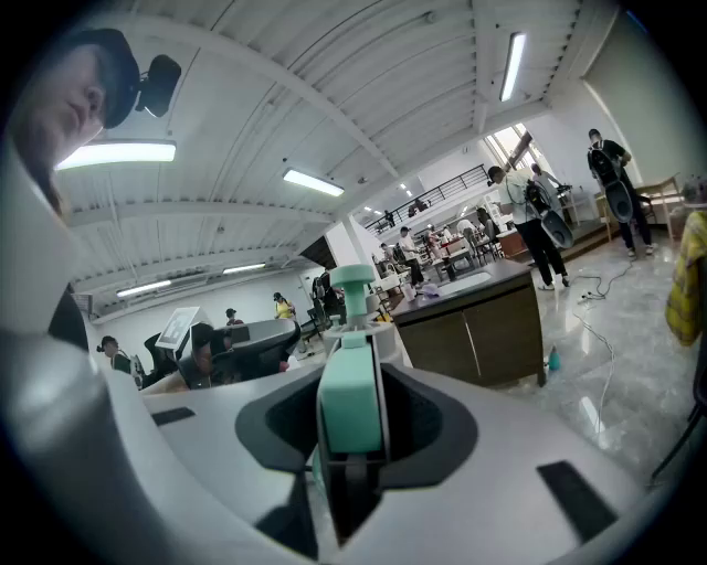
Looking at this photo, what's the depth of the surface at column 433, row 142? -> ~8.3 feet.
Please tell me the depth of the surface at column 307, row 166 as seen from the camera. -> ~7.0 feet.
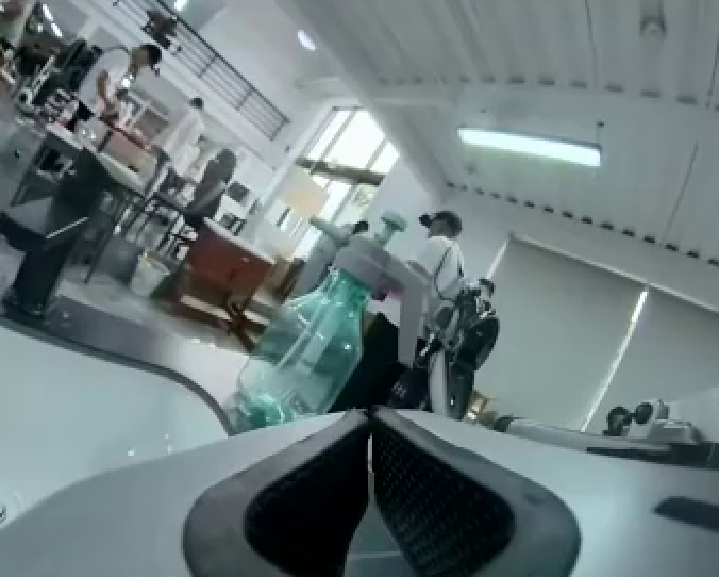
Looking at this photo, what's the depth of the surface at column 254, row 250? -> ~8.3 feet.
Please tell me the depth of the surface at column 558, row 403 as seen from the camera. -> ~10.2 feet.
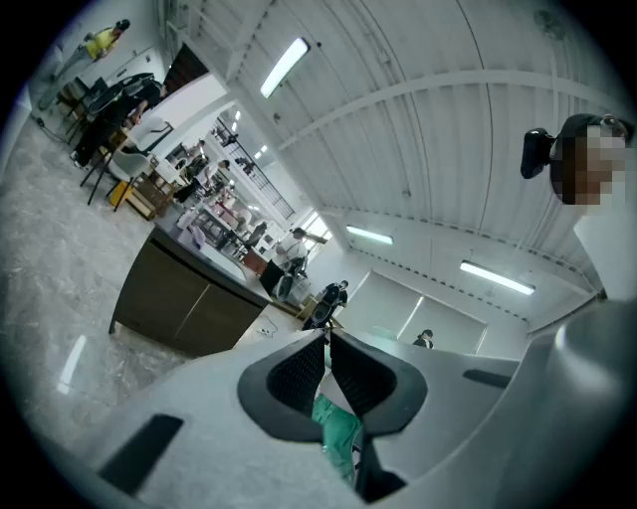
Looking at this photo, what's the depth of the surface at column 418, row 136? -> ~4.1 feet.
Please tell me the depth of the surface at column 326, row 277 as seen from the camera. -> ~16.6 feet.
